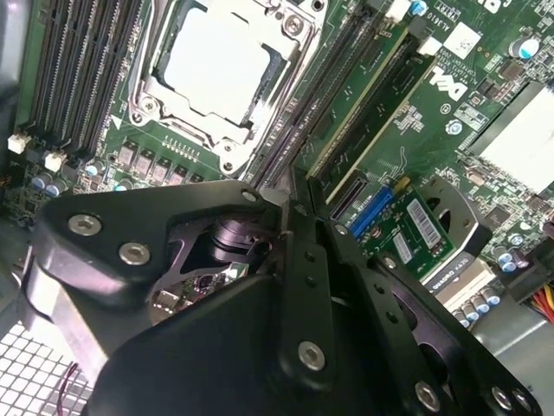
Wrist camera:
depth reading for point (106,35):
17 cm
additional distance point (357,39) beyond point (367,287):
7 cm
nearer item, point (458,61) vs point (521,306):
point (458,61)
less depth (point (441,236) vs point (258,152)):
point (441,236)
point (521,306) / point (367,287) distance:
19 cm
